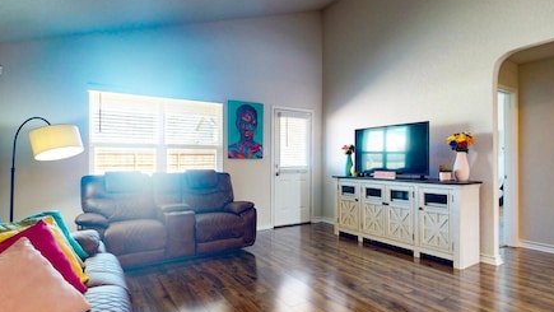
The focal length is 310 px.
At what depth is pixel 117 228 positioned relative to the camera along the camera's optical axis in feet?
9.82

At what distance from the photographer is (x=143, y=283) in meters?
2.77

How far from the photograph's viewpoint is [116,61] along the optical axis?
3.91 m

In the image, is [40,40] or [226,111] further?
[226,111]

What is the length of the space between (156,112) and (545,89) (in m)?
5.06

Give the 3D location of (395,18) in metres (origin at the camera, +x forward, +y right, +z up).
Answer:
(4.46, 1.66, 1.94)

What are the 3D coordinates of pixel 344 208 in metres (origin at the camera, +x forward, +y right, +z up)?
(4.58, 0.98, -0.77)

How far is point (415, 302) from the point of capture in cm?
247

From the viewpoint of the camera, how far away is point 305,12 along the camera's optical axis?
558 cm

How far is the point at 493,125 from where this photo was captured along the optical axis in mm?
3448

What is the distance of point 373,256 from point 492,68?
2444mm

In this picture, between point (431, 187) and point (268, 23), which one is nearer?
point (431, 187)

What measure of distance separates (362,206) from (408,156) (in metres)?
0.92

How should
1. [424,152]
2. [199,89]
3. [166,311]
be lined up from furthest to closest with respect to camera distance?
[199,89]
[424,152]
[166,311]

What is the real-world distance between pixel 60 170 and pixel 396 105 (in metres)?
4.43

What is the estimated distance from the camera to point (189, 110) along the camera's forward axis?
4485 millimetres

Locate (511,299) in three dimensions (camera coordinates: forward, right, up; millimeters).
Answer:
(2532, 1861, -1150)

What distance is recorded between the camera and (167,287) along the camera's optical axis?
270 cm

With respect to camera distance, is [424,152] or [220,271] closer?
[220,271]

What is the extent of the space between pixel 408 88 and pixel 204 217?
10.4 feet

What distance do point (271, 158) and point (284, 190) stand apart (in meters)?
0.60

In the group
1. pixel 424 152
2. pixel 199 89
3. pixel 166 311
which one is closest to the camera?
pixel 166 311

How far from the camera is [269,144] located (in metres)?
5.11
